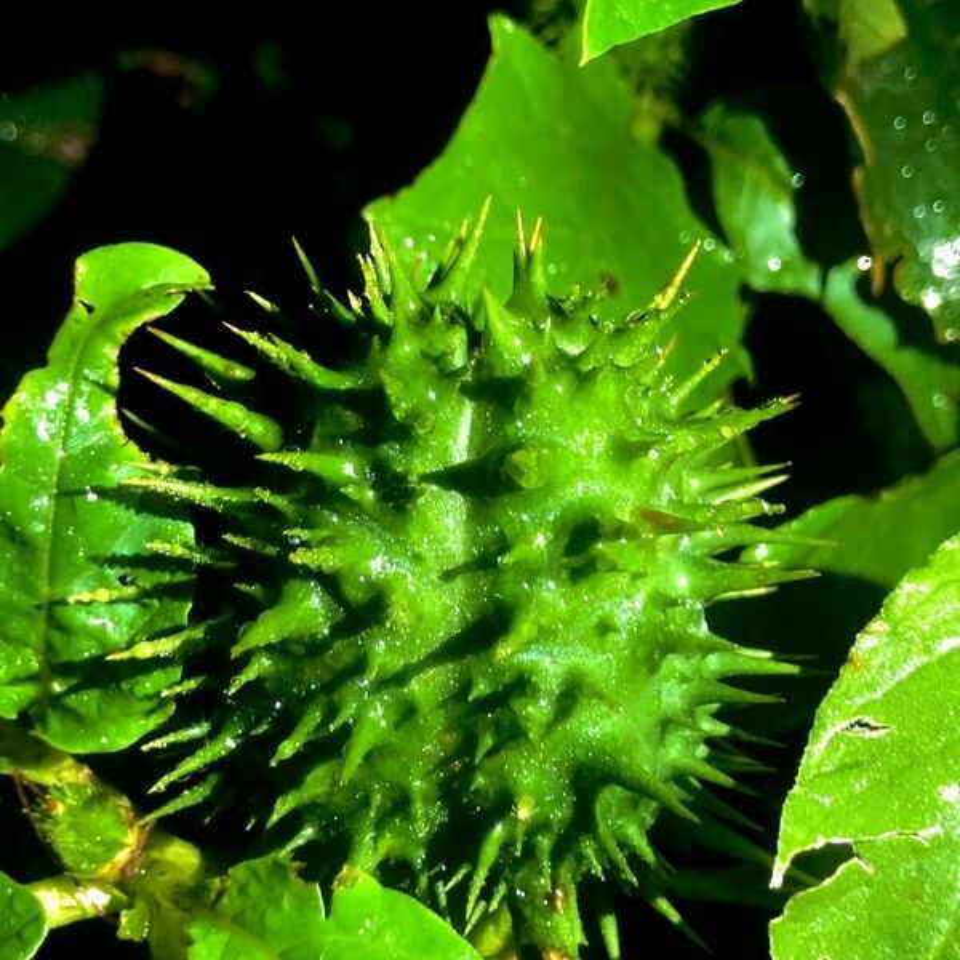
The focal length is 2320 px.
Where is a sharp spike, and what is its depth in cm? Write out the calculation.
Pixel: (224, 413)
Endpoints: (136, 368), (282, 442)
Apparent span = √((282 - 136)² + (442 - 368)²) = 164 px
Physical span ≈ 1.1 cm
Depth = focal length × physical span / apparent span = 2320 × 1.1 / 164 = 15.6 cm
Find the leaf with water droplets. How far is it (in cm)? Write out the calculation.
Pixel: (757, 199)
Endpoints: (720, 101), (791, 292)
Apparent span = √((791 - 720)² + (292 - 101)²) = 204 px
Physical span ≈ 1.7 cm
Depth = focal length × physical span / apparent span = 2320 × 1.7 / 204 = 19.3 cm
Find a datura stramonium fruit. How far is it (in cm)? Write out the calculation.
Pixel: (476, 591)
Endpoints: (469, 232), (476, 917)
Apparent span = √((476 - 469)² + (917 - 232)²) = 685 px
Physical span ≈ 4.6 cm
Depth = focal length × physical span / apparent span = 2320 × 4.6 / 685 = 15.6 cm
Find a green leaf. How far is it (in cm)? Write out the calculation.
Pixel: (575, 197)
Endpoints: (466, 117), (741, 322)
Apparent span = √((741 - 466)² + (322 - 117)²) = 343 px
Physical span ≈ 2.8 cm
Depth = focal length × physical span / apparent span = 2320 × 2.8 / 343 = 18.9 cm
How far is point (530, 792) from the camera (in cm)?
15.6
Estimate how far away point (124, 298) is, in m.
0.166
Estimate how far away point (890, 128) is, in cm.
18.9
